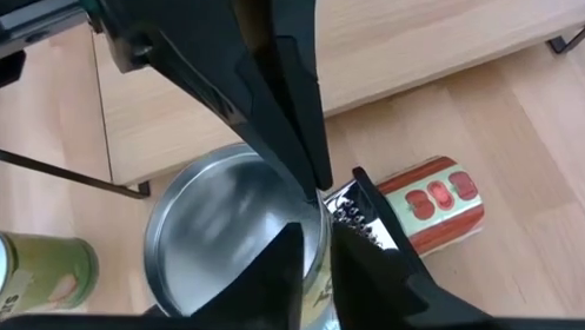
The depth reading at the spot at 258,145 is 4.8 inches.
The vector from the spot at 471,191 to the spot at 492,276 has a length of 3.3 inches.
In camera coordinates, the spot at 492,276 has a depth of 11.4 inches.
